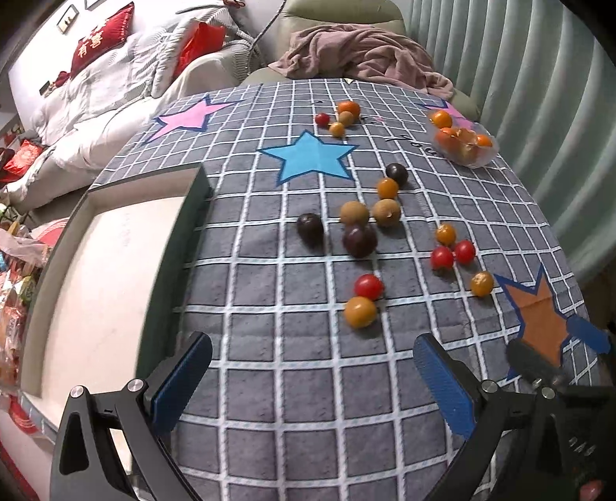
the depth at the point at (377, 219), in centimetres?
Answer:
20.8
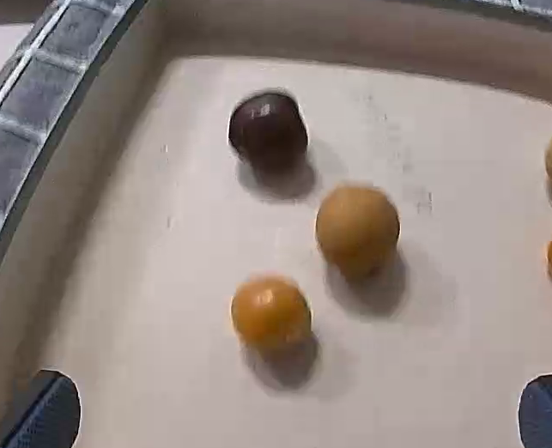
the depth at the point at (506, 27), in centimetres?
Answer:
19.4
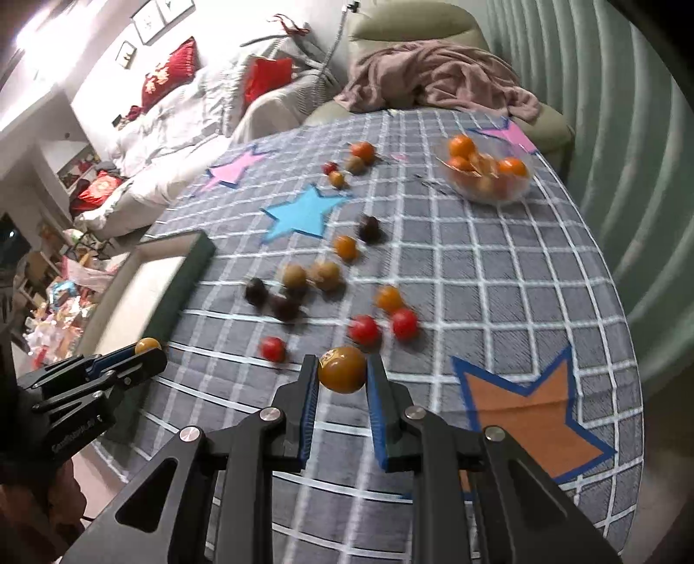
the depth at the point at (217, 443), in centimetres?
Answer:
6.3
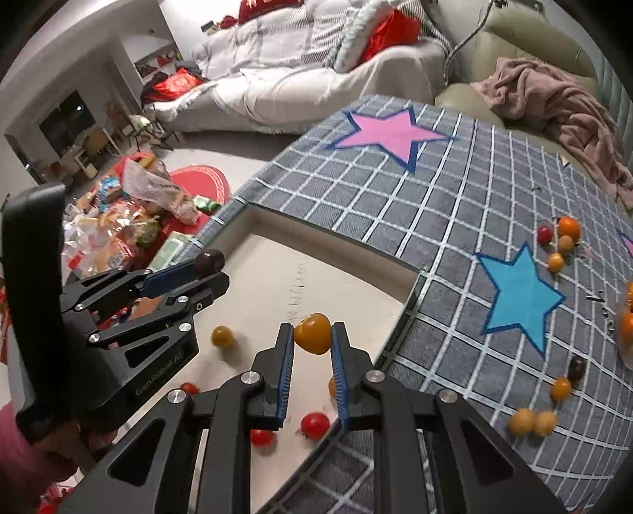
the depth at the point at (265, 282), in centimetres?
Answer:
24.6
